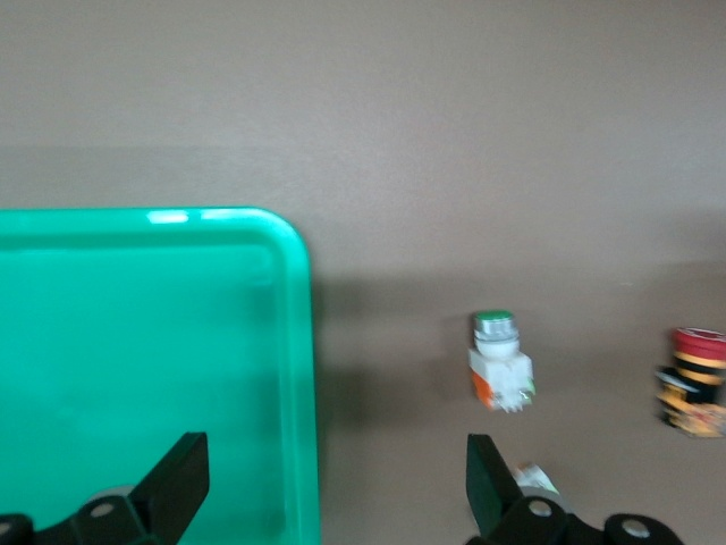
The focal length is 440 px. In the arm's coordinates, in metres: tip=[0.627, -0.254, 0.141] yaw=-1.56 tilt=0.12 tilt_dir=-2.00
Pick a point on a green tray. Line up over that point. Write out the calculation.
Green tray: at (154, 326)
Going straight down, the gripper lands at: (329, 338)
Gap right in the image ≈ -0.117 m
Gap up in the image ≈ 0.014 m
Image right, in the arm's axes = (cos(yaw), sin(yaw)) = (cos(-1.56), sin(-1.56)) = (0.011, -1.000)
Image up, in the arm's axes = (-sin(yaw), cos(yaw)) = (1.000, 0.011)
Move = gap right · image right + gap up · image up = -0.117 · (0.011, -1.000) + 0.014 · (1.000, 0.011) = (0.013, 0.117) m
Goal = tip + move = (0.627, -0.254) + (0.013, 0.117) = (0.640, -0.137) m
Distance to move = √(0.013² + 0.117²) = 0.118 m
Lined up before the move (within 0.02 m)? 0.118 ≥ 0.02, so no
